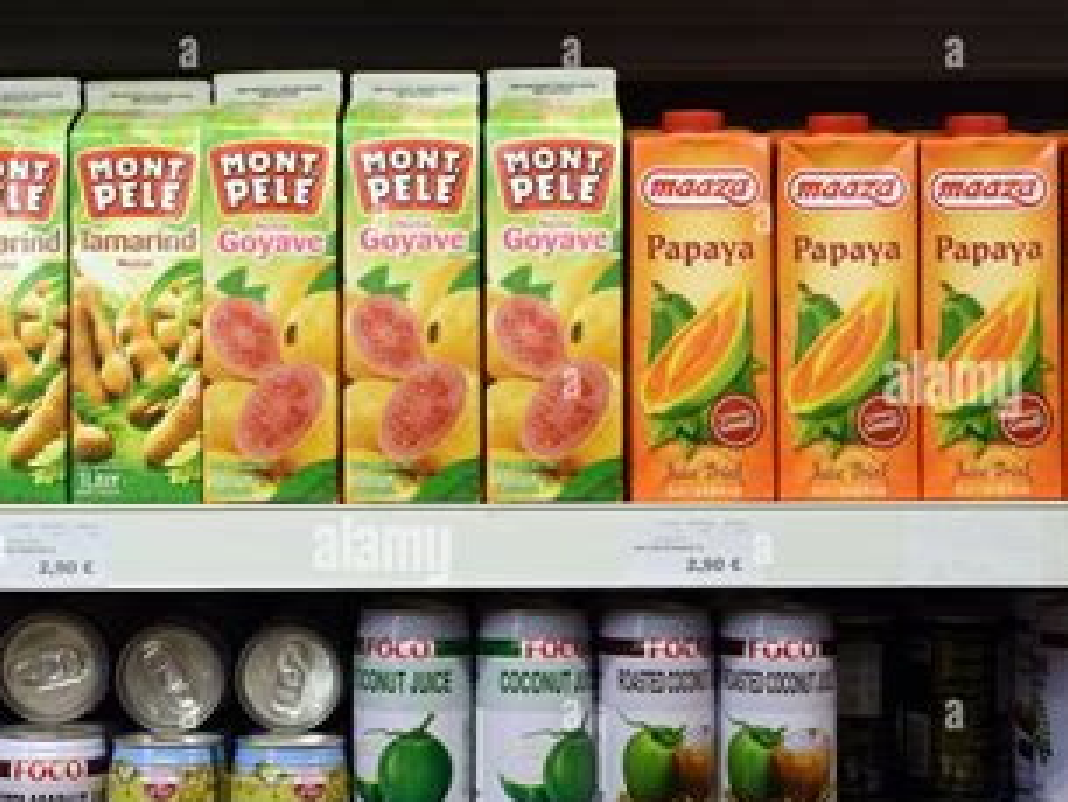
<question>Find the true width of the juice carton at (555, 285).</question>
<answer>7.0 centimetres</answer>
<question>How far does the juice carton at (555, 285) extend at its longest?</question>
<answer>22.5 centimetres</answer>
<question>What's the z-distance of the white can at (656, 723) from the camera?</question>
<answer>119.5 centimetres</answer>
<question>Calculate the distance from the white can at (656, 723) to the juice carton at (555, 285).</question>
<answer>23.6 centimetres</answer>
